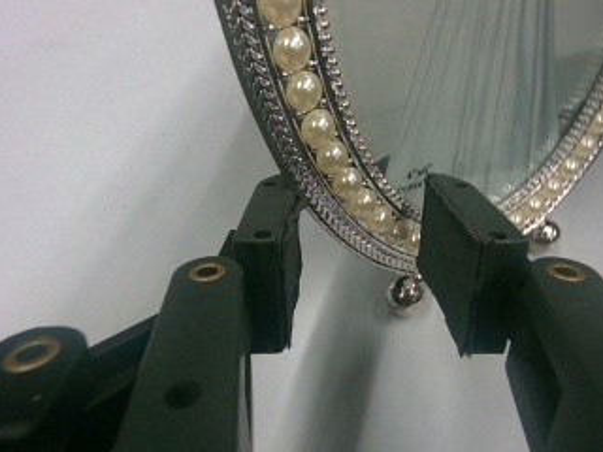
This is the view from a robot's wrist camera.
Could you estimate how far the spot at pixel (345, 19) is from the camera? 3.5in.
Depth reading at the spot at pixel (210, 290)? 2.7in.
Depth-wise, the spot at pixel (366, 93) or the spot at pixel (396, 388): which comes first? The spot at pixel (366, 93).
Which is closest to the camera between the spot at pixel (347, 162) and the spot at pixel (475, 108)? The spot at pixel (347, 162).
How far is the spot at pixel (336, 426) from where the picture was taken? 4.3in.
